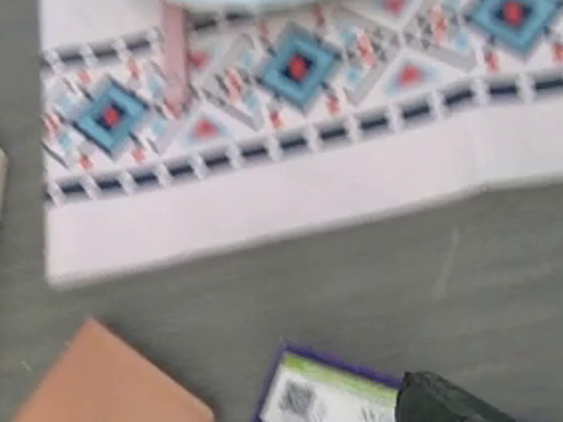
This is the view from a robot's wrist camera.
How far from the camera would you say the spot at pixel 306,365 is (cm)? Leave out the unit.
30

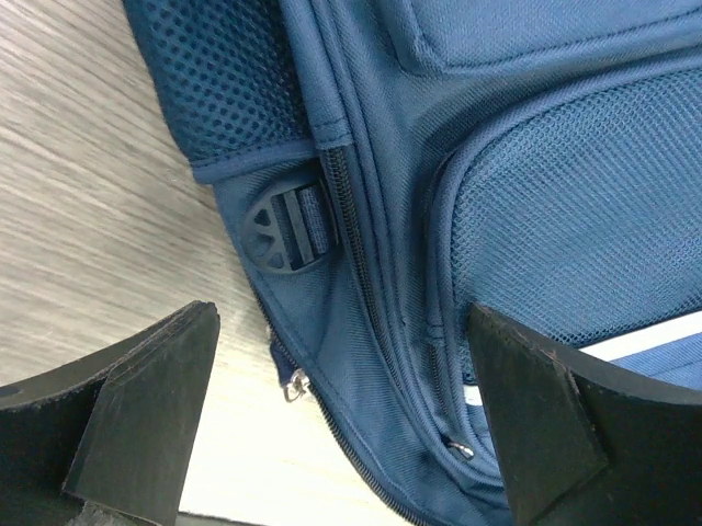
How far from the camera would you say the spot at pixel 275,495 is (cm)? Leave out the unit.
21

